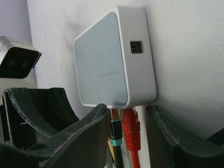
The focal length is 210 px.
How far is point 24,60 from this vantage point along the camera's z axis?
25.1cm

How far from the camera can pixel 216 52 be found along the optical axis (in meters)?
0.095

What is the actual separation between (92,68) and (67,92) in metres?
0.186

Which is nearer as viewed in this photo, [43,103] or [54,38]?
[43,103]

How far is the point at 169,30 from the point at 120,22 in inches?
1.23

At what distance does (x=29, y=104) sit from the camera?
21.6 cm

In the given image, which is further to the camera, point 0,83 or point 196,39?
point 0,83

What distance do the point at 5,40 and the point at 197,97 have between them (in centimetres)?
21.4

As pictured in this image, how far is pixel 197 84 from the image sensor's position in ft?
0.357

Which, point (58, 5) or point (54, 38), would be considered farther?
point (54, 38)

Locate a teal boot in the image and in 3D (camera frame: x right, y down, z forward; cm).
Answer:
(116, 132), at (0.4, 4.0, 17.1)

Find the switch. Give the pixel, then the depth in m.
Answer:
(115, 59), 0.140 m

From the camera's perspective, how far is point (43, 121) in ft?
0.686

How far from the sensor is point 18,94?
21.5cm

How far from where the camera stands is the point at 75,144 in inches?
2.94

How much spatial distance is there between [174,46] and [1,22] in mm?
604

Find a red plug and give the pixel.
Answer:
[131,127]

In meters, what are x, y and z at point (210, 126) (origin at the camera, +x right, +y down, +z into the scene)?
(0.053, 0.023, 0.105)

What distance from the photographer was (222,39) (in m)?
0.091

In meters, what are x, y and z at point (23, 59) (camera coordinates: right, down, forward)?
(-0.102, -0.029, 0.249)
